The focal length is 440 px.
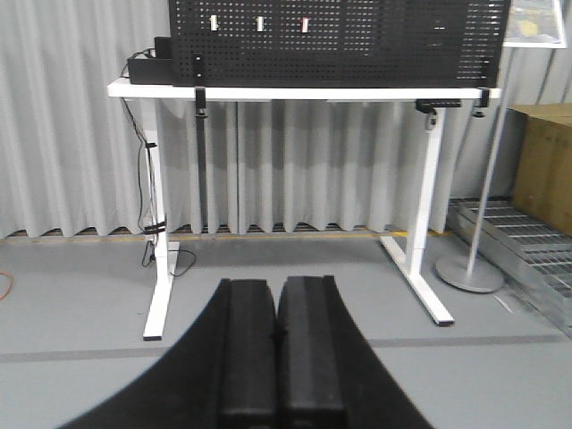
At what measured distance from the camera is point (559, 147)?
1867 mm

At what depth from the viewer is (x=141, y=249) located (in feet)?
6.75

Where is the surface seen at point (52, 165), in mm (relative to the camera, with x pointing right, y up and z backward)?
(-1008, 131, -2001)

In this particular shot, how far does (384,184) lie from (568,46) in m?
1.11

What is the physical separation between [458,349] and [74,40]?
6.123ft

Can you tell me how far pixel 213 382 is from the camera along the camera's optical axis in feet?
0.25

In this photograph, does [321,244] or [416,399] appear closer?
[416,399]

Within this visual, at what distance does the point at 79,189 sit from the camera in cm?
210.2

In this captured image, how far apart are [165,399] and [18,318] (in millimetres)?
1806

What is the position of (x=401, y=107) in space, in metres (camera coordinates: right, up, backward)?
(0.581, 0.402, -2.034)

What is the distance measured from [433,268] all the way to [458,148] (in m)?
0.70

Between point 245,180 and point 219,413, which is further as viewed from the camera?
point 245,180

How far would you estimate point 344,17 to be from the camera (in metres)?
1.26

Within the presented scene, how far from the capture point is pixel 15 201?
2073 millimetres

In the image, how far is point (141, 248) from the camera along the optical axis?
207.6 cm

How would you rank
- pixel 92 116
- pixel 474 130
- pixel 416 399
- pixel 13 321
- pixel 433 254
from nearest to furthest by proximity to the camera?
1. pixel 416 399
2. pixel 13 321
3. pixel 92 116
4. pixel 433 254
5. pixel 474 130

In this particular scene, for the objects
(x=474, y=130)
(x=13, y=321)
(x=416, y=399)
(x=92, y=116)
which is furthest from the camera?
(x=474, y=130)

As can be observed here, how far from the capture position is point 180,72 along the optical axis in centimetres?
125.8

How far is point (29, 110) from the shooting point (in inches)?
76.55

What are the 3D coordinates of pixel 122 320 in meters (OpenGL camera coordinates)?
(-0.546, -0.450, -1.582)

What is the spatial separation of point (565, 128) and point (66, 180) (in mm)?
2189

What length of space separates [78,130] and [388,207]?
1.53 m

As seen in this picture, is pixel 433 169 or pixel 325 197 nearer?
pixel 433 169
